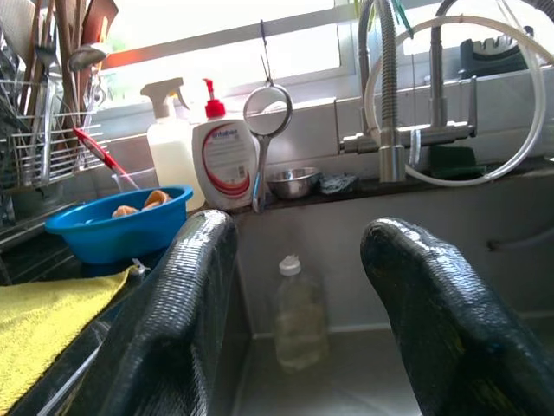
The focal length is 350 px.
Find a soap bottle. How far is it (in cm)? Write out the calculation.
Location: (223, 145)
Opposite edges: (192, 144), (256, 144)
Apparent span = 256 − 192 = 64 px
Real span ≈ 9.5 cm
Distance from the camera = focal length × real span ÷ apparent span = 350 × 9.5 ÷ 64 = 52.0 cm
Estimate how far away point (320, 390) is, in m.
0.474
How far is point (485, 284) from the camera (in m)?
0.063
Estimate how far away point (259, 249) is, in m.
0.548
